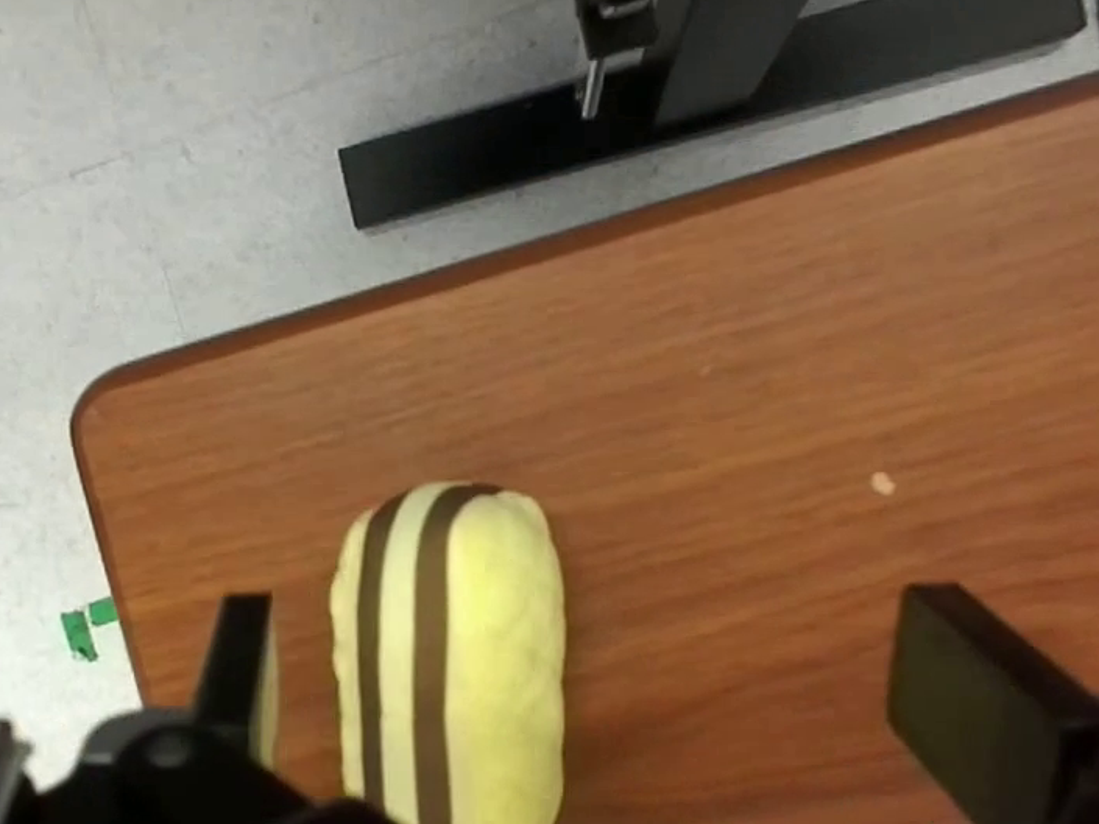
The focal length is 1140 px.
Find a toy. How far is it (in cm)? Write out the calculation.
Pixel: (463, 665)
Opposite edges: (337, 683), (563, 683)
Apparent size = 563 - 337 = 226 px
Physical size ≈ 5.0 cm
Depth = focal length × physical size / apparent size = 1140 × 5.0 / 226 = 25.2 cm
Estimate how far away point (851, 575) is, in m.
0.27
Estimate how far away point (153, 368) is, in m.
0.28
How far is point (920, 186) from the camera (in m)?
0.26
